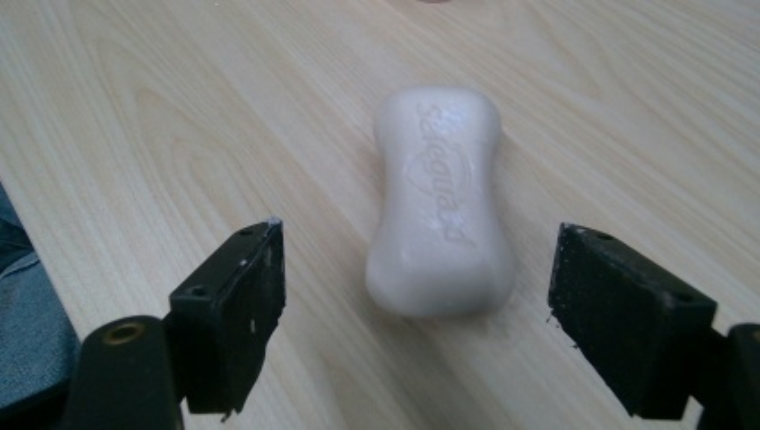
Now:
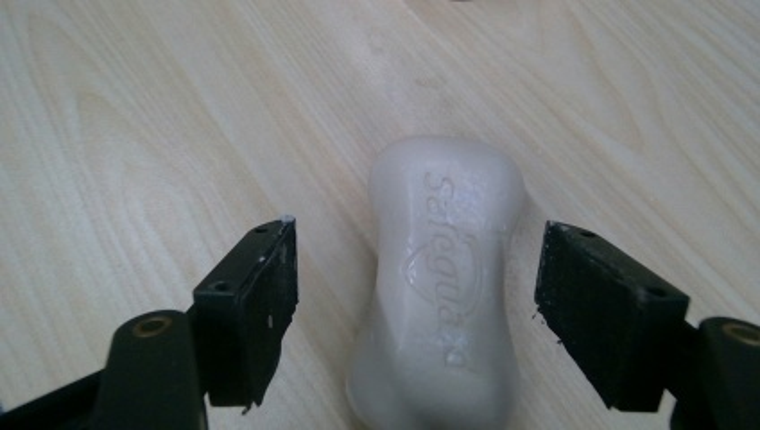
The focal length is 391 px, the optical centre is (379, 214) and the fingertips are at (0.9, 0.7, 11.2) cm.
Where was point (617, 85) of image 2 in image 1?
[573, 52]
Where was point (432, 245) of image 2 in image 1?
[427, 153]
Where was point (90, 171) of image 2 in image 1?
[147, 146]
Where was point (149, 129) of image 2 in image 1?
[193, 111]
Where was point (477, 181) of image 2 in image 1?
[460, 106]
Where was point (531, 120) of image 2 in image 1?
[504, 82]
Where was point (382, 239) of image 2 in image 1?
[387, 158]
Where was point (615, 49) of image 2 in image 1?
[568, 27]
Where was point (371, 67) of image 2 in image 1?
[369, 54]
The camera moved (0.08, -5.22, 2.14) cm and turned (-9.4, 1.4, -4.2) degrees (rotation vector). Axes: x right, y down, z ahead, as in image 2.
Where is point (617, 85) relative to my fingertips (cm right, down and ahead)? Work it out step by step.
Match in image 1: (573, 52)
Lens distortion: small
Corrected for the turn = (573, 52) rotated by (9.4, -1.4, 4.2) degrees = (591, -11)
Parallax in y = -11 − 85 = -96 px
Pixels from centre = -11 − 214 = -225 px
Depth = (focal length × move down − pixels from centre × move ahead) ÷ parallax = (391 × (-5.22) − (-225) × 2.14) ÷ (-96) = (-2041.02 − (-481.5)) ÷ (-96) = -1559.52 ÷ (-96) = 16.2 cm
Right of the camera = (x − centre x) × depth ÷ focal length = (617 − 379) × 16.2 ÷ 391 = 9.9 cm
Down from the camera = (y − centre y) × depth ÷ focal length = (85 − 214) × 16.2 ÷ 391 = -5.3 cm
Offset = (right, down, depth) − fingertips = (9.9, -5.3, 16.2) − (0.9, 0.7, 11.2) = (9.0, -6.0, 5.0) cm
Between the fingers? no
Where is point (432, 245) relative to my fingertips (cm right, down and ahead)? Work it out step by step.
Match in image 1: (427, 153)
Lens distortion: small
Corrected for the turn = (427, 153) rotated by (9.4, -1.4, 4.2) degrees = (426, 89)
Parallax in y = 89 − 245 = -156 px
Pixels from centre = 89 − 214 = -125 px
Depth = (focal length × move down − pixels from centre × move ahead) ÷ parallax = (391 × (-5.22) − (-125) × 2.14) ÷ (-156) = (-2041.02 − (-267.5)) ÷ (-156) = -1773.52 ÷ (-156) = 11.4 cm
Right of the camera = (x − centre x) × depth ÷ focal length = (432 − 379) × 11.4 ÷ 391 = 1.5 cm
Down from the camera = (y − centre y) × depth ÷ focal length = (245 − 214) × 11.4 ÷ 391 = 0.9 cm
Offset = (right, down, depth) − fingertips = (1.5, 0.9, 11.4) − (0.9, 0.7, 11.2) = (0.6, 0.2, 0.2) cm
Between the fingers? yes
